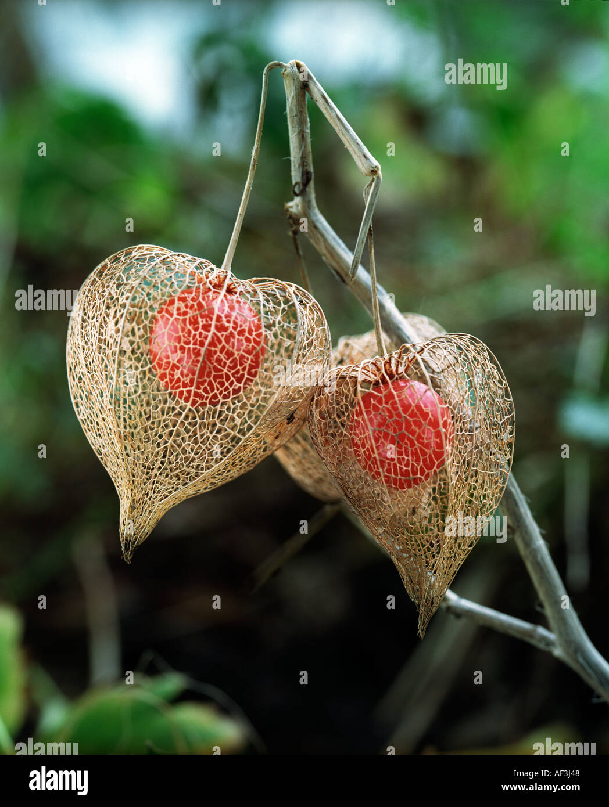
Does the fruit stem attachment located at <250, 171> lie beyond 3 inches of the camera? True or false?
true

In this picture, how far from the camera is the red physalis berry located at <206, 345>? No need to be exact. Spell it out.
five inches

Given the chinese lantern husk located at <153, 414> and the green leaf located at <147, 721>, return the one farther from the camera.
the green leaf

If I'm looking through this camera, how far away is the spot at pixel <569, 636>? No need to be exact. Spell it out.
six inches

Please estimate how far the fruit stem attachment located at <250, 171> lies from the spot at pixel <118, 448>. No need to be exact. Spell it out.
two inches

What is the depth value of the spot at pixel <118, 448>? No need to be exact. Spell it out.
six inches

